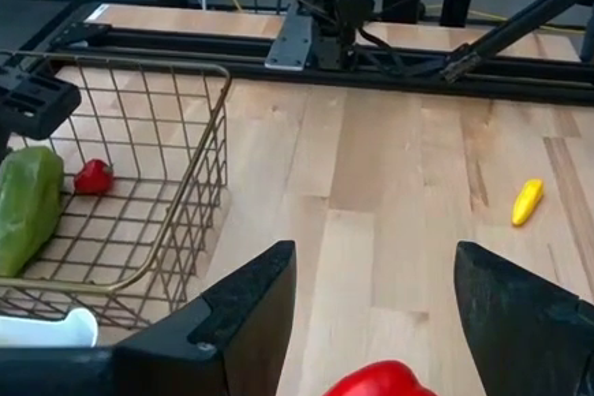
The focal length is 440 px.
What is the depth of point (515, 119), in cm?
53.6
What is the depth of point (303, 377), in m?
0.323
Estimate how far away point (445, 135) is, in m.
0.511
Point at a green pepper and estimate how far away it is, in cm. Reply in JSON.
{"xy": [22, 215], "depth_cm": 36.8}
